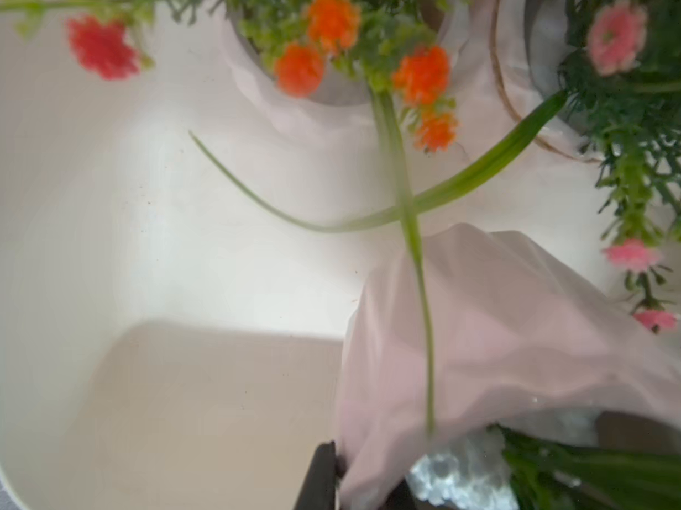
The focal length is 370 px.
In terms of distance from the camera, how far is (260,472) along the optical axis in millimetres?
183

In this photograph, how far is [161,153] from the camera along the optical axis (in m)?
0.20

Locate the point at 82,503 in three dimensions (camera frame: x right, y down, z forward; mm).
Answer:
(-101, 92, 153)

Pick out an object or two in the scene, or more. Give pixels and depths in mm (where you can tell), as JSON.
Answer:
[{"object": "white flower pot", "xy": [491, 335]}, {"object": "box", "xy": [1, 324], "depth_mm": 137}]

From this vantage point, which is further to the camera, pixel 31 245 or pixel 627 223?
pixel 31 245

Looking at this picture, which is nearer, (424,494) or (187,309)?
(424,494)

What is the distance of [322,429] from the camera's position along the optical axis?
212 millimetres

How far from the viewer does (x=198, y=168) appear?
198 mm

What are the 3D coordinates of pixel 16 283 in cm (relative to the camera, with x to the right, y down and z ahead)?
(-11.7, 1.0, 14.0)

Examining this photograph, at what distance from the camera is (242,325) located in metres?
0.21

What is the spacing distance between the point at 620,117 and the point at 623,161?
11mm

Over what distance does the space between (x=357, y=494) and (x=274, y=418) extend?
0.507 feet

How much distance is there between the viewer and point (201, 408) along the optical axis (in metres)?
0.21

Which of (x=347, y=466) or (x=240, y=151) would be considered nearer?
(x=347, y=466)

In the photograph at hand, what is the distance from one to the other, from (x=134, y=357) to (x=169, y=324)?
0.03 m

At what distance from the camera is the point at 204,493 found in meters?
0.17

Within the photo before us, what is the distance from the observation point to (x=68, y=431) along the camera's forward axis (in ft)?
0.54

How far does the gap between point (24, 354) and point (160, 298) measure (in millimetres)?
66
